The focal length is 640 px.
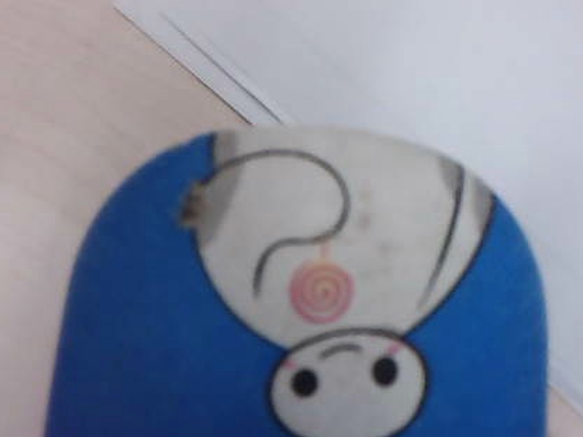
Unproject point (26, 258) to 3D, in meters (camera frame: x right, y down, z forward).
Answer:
(-0.076, 0.012, 0.194)

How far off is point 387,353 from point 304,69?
126mm

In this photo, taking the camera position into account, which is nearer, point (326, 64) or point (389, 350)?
point (389, 350)

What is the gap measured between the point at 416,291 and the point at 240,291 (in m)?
0.021

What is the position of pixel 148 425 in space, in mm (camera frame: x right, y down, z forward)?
(-16, 23, 75)

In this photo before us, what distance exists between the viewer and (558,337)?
0.525ft

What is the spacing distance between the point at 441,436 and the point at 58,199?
15.2 cm

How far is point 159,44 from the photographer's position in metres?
0.196

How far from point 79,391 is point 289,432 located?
0.025m

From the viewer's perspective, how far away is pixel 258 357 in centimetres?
7.5

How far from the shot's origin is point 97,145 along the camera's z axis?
19.5 cm

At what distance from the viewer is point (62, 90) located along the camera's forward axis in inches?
7.90

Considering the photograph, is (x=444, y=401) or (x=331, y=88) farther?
(x=331, y=88)

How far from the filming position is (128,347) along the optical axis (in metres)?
0.077

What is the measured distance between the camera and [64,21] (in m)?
0.204

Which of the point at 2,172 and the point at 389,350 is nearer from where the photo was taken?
the point at 389,350

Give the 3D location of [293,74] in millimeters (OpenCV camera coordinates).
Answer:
(1, -42, 186)

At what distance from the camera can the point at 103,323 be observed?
0.257 feet

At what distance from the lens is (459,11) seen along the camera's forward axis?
179 mm

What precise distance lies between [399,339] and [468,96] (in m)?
0.116

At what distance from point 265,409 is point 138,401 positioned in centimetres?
1.4
